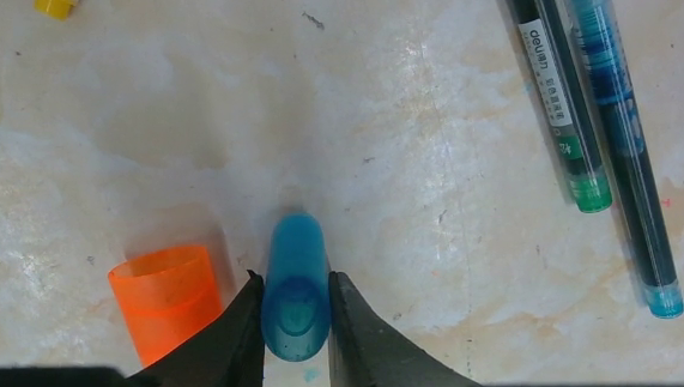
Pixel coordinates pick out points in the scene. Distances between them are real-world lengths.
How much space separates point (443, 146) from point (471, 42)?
1.13 inches

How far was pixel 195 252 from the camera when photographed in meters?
0.138

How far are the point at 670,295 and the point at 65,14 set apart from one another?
19.1 cm

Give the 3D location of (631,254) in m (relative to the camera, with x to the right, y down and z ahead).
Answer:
(0.092, 0.020, 0.172)

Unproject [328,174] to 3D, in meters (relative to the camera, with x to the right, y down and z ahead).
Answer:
(-0.004, -0.005, 0.146)

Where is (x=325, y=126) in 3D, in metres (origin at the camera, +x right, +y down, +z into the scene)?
(-0.005, -0.018, 0.142)

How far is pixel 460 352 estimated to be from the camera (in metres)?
0.170

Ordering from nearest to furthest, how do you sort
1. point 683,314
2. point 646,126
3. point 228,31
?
point 228,31, point 646,126, point 683,314

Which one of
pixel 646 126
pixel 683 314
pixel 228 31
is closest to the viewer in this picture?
pixel 228 31

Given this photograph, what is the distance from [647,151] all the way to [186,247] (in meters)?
0.134

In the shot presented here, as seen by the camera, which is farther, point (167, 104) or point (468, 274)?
point (468, 274)

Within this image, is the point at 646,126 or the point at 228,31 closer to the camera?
the point at 228,31

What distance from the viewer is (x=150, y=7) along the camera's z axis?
12.6cm

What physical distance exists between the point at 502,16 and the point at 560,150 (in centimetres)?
4.2

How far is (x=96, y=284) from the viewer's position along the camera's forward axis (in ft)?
0.461

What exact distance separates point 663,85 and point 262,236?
0.124 m

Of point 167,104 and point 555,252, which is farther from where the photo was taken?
point 555,252

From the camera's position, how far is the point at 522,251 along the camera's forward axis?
6.46 inches

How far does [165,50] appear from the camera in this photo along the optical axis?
0.129 metres

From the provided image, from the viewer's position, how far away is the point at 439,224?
0.156 meters

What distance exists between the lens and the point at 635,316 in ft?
0.588

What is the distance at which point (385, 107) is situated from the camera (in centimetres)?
14.4
